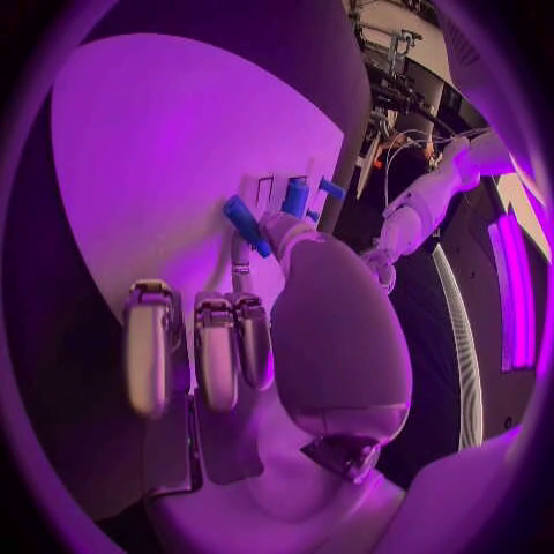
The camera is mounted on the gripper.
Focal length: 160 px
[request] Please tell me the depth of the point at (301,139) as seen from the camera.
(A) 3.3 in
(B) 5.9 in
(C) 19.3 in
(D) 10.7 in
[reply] B
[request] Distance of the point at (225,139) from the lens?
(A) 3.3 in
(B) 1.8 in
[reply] A
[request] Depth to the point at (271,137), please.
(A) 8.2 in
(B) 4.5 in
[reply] B
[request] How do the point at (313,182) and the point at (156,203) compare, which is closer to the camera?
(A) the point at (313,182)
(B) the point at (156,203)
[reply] B
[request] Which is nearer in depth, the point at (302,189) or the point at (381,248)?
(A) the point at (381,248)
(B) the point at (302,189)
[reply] B
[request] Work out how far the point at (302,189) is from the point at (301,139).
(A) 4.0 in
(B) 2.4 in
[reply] B
